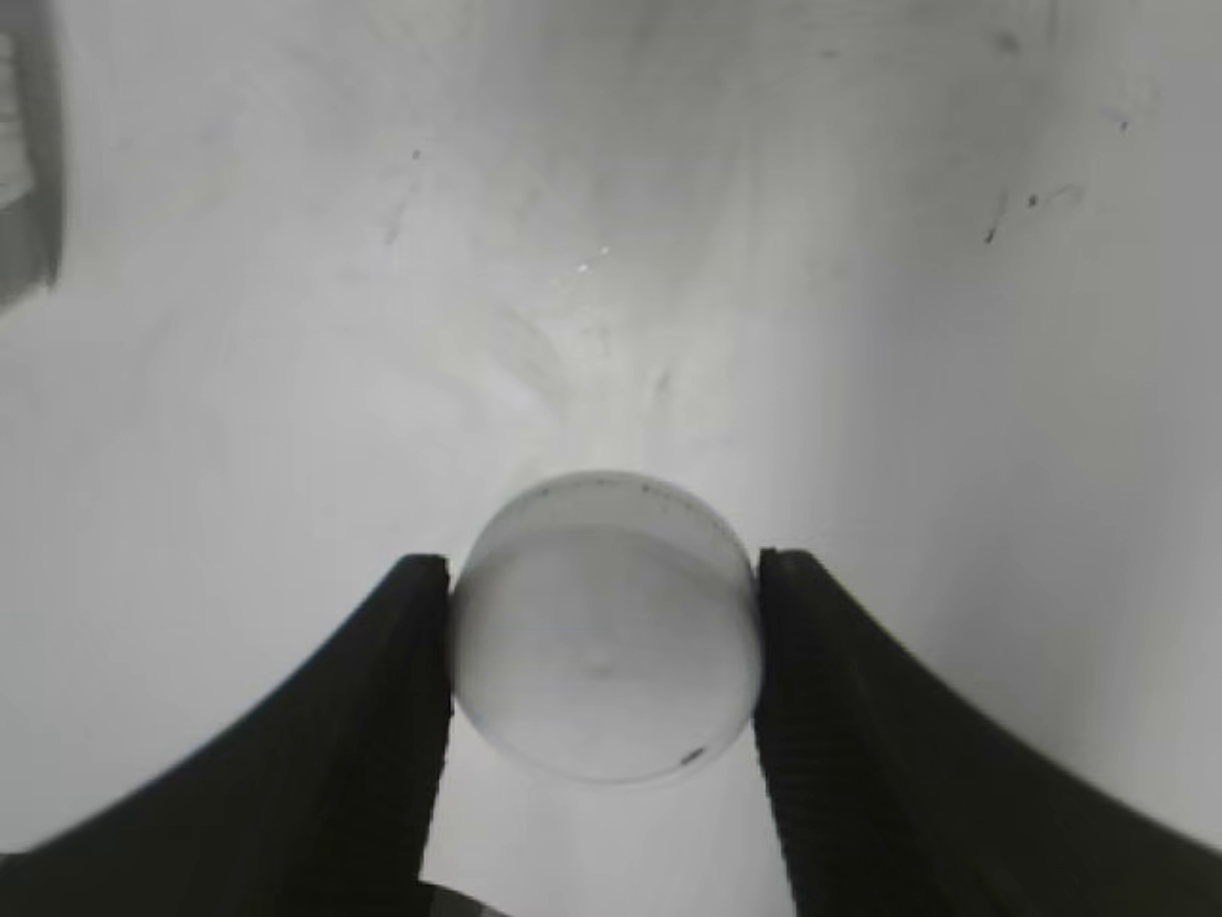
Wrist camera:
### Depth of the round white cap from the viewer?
11.1 centimetres

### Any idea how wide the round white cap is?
3.7 centimetres

